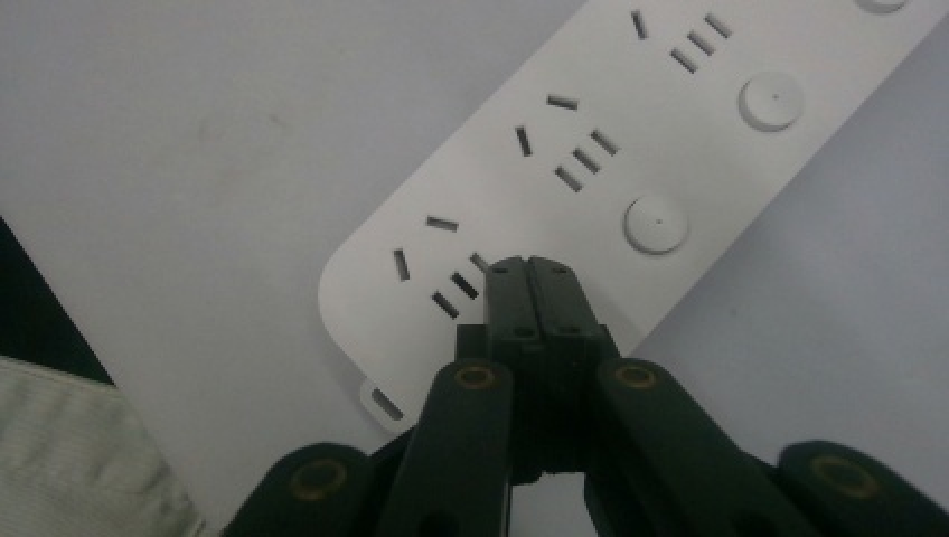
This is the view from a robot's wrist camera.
Suppose someone exchanges the positions of the round white button seen at column 773, row 95 and the white power strip; where would the white power strip sit relative to the round white button seen at column 773, row 95 in the photo, left or right?
A. left
B. right
B
If the image were flipped only top to bottom, which side of the round white button seen at column 773, row 95 would the white power strip be on, left or right?
A. left
B. right
A
